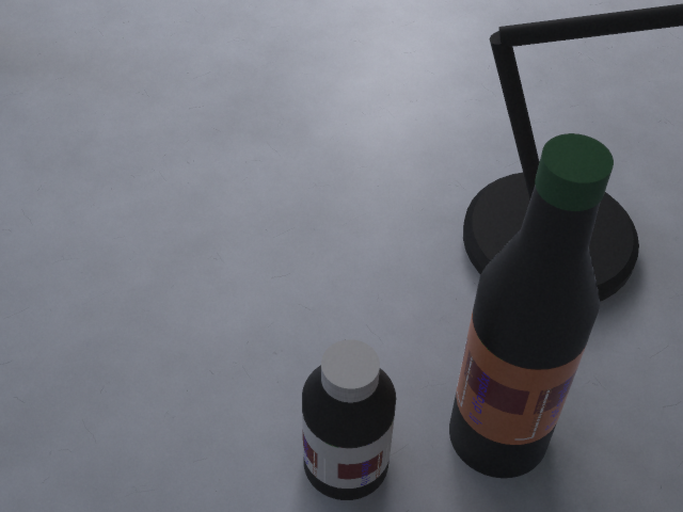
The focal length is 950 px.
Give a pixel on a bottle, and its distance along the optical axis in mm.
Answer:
[348,421], 489 mm

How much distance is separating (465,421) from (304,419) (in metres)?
0.094

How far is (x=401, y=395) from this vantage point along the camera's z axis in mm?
593

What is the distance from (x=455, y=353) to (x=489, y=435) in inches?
3.75

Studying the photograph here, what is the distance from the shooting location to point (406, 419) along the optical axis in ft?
1.909

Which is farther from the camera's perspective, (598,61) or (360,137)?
(598,61)

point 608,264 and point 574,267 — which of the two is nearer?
point 574,267

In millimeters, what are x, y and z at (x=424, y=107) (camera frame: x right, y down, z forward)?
(67, -120, 769)

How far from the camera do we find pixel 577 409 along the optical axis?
0.589 meters

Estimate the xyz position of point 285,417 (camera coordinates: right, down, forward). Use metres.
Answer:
(-0.034, 0.099, 0.581)

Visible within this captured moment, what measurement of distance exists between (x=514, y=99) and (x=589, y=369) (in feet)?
0.590

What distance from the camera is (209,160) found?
72.5 centimetres

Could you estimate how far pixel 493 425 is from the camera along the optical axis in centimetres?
51.7

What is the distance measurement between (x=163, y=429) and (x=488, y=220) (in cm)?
26.3

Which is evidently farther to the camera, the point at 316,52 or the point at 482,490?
the point at 316,52

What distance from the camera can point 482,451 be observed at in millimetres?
542

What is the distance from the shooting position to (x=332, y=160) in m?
0.727

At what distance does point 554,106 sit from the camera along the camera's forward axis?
0.773 metres
